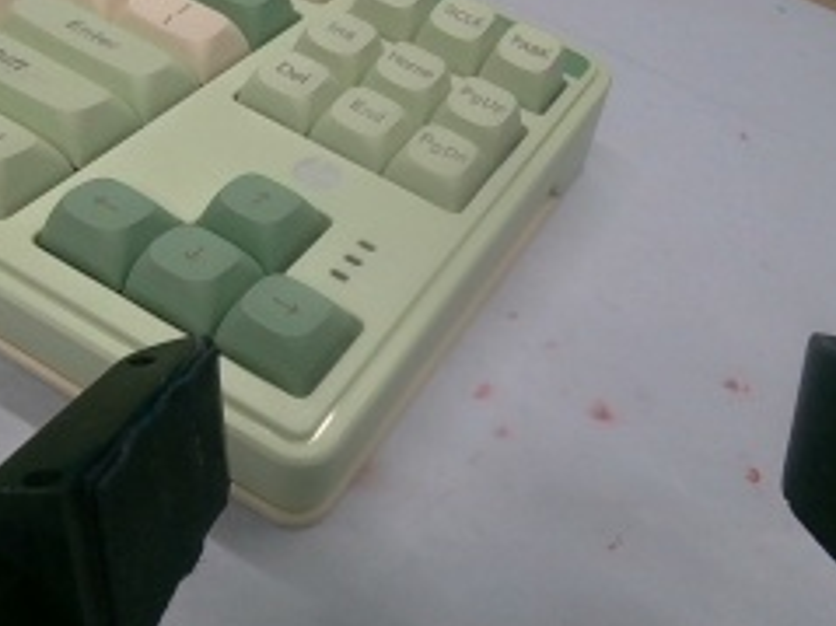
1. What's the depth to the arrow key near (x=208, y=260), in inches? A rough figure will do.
The camera is separated from the arrow key near (x=208, y=260) by 5 in.
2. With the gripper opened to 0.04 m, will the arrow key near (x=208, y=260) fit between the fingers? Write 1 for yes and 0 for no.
1
